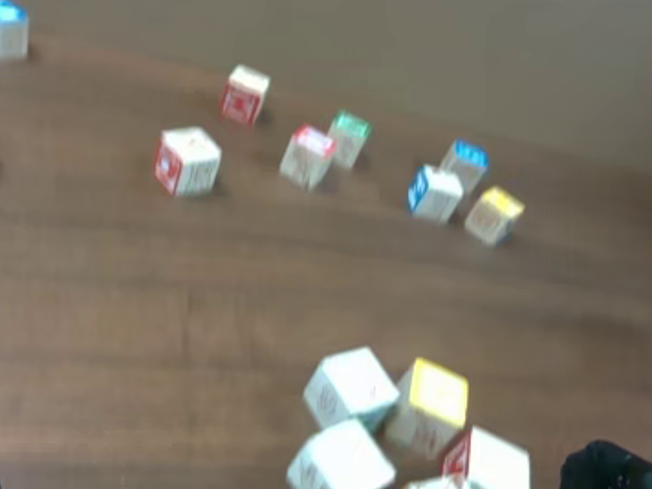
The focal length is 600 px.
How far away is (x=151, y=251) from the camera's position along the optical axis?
0.346m

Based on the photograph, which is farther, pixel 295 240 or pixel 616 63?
pixel 616 63

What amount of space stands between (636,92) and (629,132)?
0.180 feet

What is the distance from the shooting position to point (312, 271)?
0.386 metres

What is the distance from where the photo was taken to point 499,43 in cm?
59.4

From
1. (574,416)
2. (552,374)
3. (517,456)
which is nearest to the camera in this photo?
(517,456)

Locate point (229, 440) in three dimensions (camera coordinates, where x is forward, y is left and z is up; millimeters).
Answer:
(270, 45, -91)

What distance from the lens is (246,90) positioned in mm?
478

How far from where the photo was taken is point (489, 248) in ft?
1.631

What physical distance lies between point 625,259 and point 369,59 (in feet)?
1.007

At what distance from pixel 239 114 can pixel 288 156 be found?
0.226 feet

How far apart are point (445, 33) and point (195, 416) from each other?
0.447 metres

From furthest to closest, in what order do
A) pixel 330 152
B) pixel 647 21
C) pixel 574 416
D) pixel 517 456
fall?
pixel 647 21 > pixel 330 152 > pixel 574 416 > pixel 517 456

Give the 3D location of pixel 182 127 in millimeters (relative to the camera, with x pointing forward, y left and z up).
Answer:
(465, 113, 92)

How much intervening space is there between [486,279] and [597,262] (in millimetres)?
154

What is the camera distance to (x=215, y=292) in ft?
1.115

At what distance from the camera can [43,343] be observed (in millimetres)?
272

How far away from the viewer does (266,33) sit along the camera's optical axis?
0.535 meters

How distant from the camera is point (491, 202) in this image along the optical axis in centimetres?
48.3

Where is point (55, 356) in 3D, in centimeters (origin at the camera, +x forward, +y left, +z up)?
(27.0, 12.7, -5.2)

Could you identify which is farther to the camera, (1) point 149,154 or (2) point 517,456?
(1) point 149,154

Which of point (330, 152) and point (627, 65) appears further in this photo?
point (627, 65)

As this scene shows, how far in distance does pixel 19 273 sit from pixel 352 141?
0.934 feet
